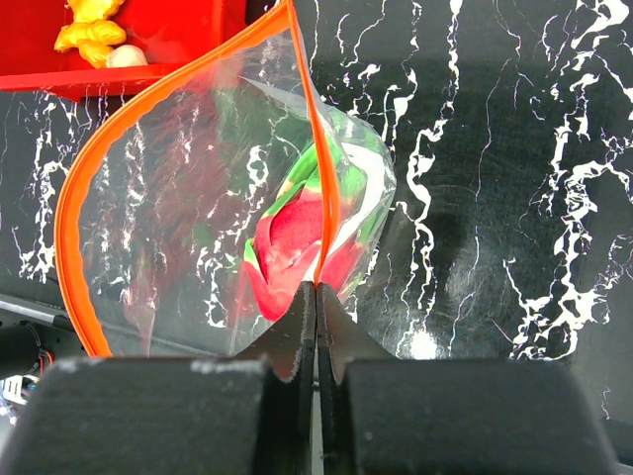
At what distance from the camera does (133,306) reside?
476mm

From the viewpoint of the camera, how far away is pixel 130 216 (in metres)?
0.472

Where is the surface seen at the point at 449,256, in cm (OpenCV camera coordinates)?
(12.1, 1.4, 36.2)

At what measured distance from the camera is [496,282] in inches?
13.81

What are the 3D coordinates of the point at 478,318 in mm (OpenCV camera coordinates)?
(145, 70, 355)

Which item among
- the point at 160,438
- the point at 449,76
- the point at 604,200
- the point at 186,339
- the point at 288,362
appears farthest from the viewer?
the point at 186,339

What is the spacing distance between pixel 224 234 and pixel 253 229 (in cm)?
3.8

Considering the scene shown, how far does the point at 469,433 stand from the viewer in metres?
0.030

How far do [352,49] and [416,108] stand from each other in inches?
3.56

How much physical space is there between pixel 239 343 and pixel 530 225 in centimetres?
31.7

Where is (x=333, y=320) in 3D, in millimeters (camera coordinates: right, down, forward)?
(4, 21, 104)

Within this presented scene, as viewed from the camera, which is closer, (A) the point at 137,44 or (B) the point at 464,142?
(B) the point at 464,142

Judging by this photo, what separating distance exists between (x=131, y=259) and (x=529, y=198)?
1.461 feet

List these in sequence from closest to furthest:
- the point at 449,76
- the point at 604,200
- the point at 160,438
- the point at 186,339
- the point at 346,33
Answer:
1. the point at 160,438
2. the point at 604,200
3. the point at 449,76
4. the point at 346,33
5. the point at 186,339

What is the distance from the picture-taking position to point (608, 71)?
1.070 ft

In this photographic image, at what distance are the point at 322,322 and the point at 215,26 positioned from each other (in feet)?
1.095

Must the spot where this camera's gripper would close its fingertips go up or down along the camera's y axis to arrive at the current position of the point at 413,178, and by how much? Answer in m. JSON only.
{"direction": "up", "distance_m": 0.080}

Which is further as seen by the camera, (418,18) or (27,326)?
(27,326)

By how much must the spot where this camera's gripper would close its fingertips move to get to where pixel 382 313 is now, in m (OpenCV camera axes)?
(0.062, 0.051, 0.230)

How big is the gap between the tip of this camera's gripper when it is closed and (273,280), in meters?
0.188

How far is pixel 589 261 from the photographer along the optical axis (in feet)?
1.083

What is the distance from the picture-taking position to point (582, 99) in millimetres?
332

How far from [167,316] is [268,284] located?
19.2 cm

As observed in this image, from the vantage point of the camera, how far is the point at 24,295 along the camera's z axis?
509 mm

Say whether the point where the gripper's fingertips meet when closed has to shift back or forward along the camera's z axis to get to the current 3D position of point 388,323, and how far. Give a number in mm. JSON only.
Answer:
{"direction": "forward", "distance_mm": 229}

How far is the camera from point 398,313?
1.231ft

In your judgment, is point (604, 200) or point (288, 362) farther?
point (604, 200)
